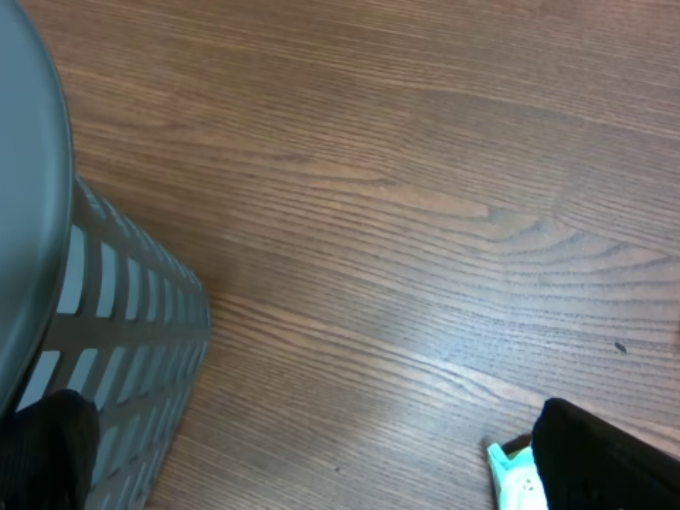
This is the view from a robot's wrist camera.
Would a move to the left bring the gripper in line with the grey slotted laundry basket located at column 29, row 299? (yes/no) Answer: Yes
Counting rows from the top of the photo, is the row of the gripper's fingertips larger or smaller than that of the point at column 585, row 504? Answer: Smaller
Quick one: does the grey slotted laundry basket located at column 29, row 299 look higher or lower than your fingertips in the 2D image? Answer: Higher
